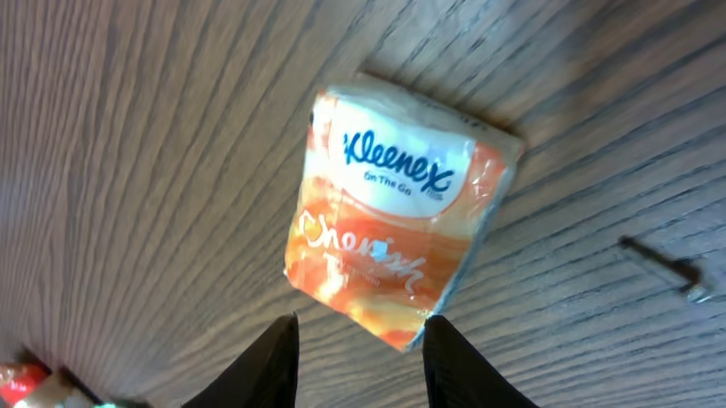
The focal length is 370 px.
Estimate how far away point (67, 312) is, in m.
0.306
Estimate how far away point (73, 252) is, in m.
0.251
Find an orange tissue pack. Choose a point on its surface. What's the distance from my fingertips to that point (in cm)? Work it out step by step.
Where the fingertips would meet: pixel (359, 337), depth ≈ 9.5 cm
Orange tissue pack: pixel (396, 215), depth ≈ 9.8 cm
Forward = object depth - fingertip depth = 9.8 - 9.5 = 0.3 cm
Right of the fingertips ≈ 1.0 cm
Down from the fingertips ≈ -3.1 cm
Distance = √(forward² + right² + down²) = √(0.3² + 1.0² + (-3.1)²) = 3.3 cm
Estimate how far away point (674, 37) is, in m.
0.082
